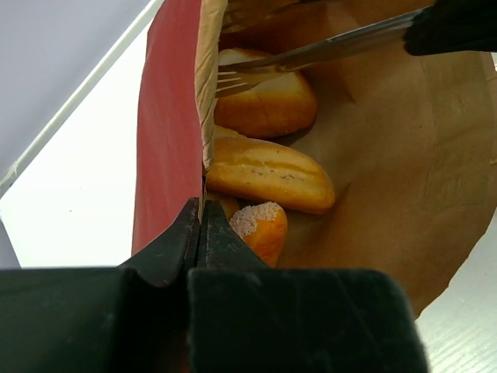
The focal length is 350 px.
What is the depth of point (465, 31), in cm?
16.6
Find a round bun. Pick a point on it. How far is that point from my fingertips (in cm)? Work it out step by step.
Where the fingertips would meet: at (204, 204), depth ≈ 14.9 cm
Round bun: at (261, 225), depth ≈ 28.4 cm
Ahead = object depth - fingertip depth = 28.4 - 14.9 = 13.5 cm
Right of the fingertips ≈ 4.2 cm
Down from the fingertips ≈ 3.2 cm
Distance = √(ahead² + right² + down²) = √(13.5² + 4.2² + 3.2²) = 14.5 cm
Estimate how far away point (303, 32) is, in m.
0.325
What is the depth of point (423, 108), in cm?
28.6
